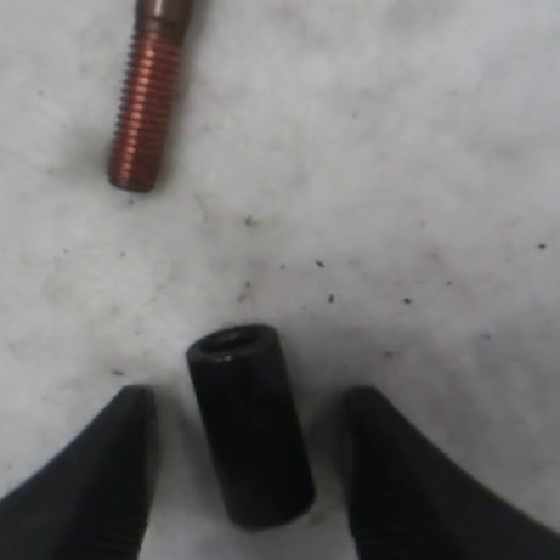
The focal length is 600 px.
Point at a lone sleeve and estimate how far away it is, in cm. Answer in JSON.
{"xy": [249, 426], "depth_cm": 10.9}
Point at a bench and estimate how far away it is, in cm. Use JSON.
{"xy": [471, 181], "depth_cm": 11.6}
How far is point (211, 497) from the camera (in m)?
0.127
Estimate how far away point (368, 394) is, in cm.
11.2
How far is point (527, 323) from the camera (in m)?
0.121
